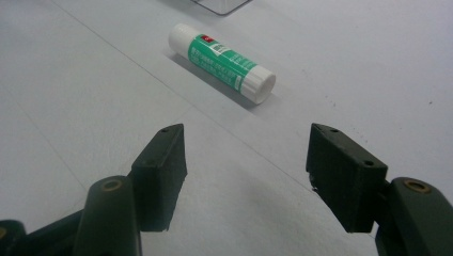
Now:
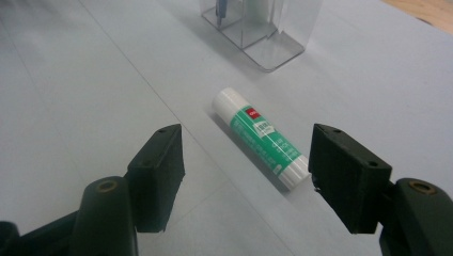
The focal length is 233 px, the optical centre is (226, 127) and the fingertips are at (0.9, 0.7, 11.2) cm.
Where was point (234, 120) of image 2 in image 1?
[191, 48]
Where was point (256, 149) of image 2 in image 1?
[216, 69]
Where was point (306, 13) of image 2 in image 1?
out of view
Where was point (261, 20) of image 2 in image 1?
out of view
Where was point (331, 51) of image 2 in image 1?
out of view
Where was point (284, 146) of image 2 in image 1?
[240, 60]
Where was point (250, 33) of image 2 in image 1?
out of view
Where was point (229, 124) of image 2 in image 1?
[187, 55]
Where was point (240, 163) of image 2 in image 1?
[203, 91]
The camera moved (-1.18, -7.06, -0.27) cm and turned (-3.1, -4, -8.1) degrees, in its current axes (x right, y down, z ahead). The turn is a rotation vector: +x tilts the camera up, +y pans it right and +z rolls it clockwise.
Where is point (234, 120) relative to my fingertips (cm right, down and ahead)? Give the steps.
In image 1: (191, 48)
Lens distortion: small
Without the rotation = (191, 48) rotated by (3.1, 4, 8.1) degrees = (219, 31)
Disparity in y = 31 - 120 = -89 px
Pixels from centre = 31 - 127 = -96 px
Depth = (focal length * move down - pixels from centre * move ahead) / disparity = (233 * (-7.06) - (-96) * (-0.27)) / (-89) = (-1644.98 - 25.92) / (-89) = -1670.9 / (-89) = 18.8 cm
Right of the camera = (x - centre x) * depth / focal length = (234 - 226) * 18.8 / 233 = 0.6 cm
Down from the camera = (y - centre y) * depth / focal length = (120 - 127) * 18.8 / 233 = -0.6 cm
Offset = (right, down, depth) - fingertips = (0.6, -0.6, 18.8) - (0.9, 0.7, 11.2) = (-0.3, -1.3, 7.6) cm
Between the fingers? no
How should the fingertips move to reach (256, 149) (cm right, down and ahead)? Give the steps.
In image 1: (216, 69)
Lens distortion: small
Without the rotation = (216, 69) rotated by (3.1, 4, 8.1) degrees = (242, 56)
Disparity in y = 56 - 149 = -93 px
Pixels from centre = 56 - 127 = -71 px
Depth = (focal length * move down - pixels from centre * move ahead) / disparity = (233 * (-7.06) - (-71) * (-0.27)) / (-93) = (-1644.98 - 19.17) / (-93) = -1664.15 / (-93) = 17.9 cm
Right of the camera = (x - centre x) * depth / focal length = (256 - 226) * 17.9 / 233 = 2.3 cm
Down from the camera = (y - centre y) * depth / focal length = (149 - 127) * 17.9 / 233 = 1.7 cm
Offset = (right, down, depth) - fingertips = (2.3, 1.7, 17.9) - (0.9, 0.7, 11.2) = (1.4, 1.0, 6.7) cm
Between the fingers? no
